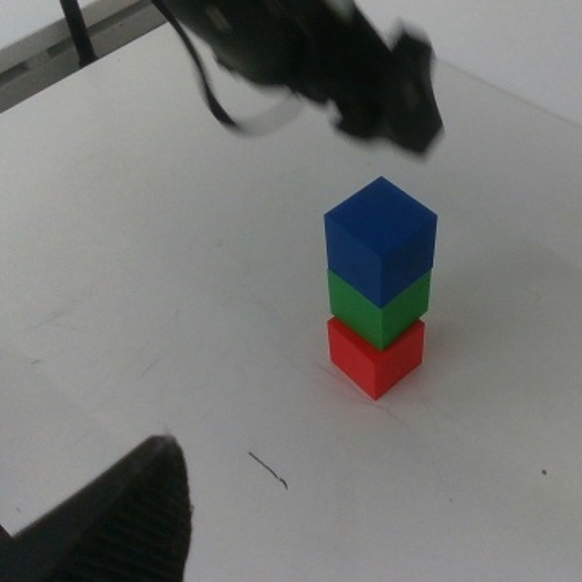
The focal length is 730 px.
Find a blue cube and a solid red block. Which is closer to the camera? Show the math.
Blue cube: pixel (379, 227), depth ≈ 43.7 cm
Solid red block: pixel (375, 369), depth ≈ 50.6 cm
Depths: 43.7 < 50.6
Closer: blue cube
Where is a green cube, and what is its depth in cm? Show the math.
Location: (375, 322)
Edge pixels: (331, 309), (425, 310)
Apparent span = √((425 - 331)² + (310 - 309)²) = 94 px
Actual span ≈ 6.5 cm
Distance from the camera = focal length × actual span / apparent span = 730 × 6.5 / 94 = 50.5 cm
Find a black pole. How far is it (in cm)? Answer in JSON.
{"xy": [73, 29], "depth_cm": 85.2}
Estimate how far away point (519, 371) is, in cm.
55.3
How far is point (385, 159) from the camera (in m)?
0.70
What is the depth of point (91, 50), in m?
0.88
